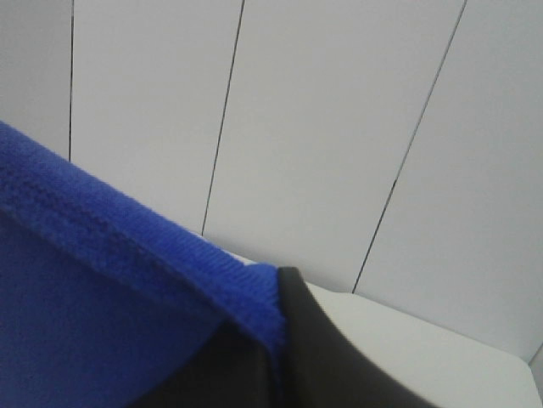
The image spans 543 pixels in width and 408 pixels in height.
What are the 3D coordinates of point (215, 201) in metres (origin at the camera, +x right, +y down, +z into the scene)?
(-0.109, 0.024, 0.831)

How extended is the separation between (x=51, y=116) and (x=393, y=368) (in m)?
0.782

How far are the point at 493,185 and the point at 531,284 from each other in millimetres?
196

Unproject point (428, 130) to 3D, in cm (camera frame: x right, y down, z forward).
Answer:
(24.3, -9.1, 66.0)

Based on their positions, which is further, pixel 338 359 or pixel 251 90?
pixel 251 90

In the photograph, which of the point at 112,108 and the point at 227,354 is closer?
the point at 227,354

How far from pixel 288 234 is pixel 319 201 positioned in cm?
9.9

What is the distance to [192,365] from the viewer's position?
2.85 inches

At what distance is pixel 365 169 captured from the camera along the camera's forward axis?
71.6 centimetres

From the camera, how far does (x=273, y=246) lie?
0.842 m

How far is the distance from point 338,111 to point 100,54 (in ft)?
1.417

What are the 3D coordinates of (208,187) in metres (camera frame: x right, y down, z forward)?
(-0.123, -0.004, 0.822)

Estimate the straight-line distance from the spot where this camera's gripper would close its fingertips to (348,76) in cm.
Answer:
58.9

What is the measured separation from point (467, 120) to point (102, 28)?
61.6 centimetres

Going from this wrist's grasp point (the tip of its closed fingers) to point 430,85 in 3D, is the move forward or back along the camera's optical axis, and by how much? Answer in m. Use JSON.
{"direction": "forward", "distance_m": 0.512}

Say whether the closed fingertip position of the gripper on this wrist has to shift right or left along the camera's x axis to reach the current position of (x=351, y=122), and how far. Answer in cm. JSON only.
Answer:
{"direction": "right", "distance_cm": 13.0}

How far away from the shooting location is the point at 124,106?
794mm

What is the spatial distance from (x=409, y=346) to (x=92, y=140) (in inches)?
27.97

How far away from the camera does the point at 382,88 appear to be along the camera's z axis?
65.3 cm

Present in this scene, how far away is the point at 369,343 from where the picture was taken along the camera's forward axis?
0.739 m

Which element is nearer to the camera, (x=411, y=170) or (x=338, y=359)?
(x=338, y=359)

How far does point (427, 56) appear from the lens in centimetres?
61.8

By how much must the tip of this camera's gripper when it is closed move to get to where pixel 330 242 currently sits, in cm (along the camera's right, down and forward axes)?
(11.1, 6.9, 68.0)

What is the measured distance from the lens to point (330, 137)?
70.9 centimetres

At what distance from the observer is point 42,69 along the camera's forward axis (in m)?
0.799
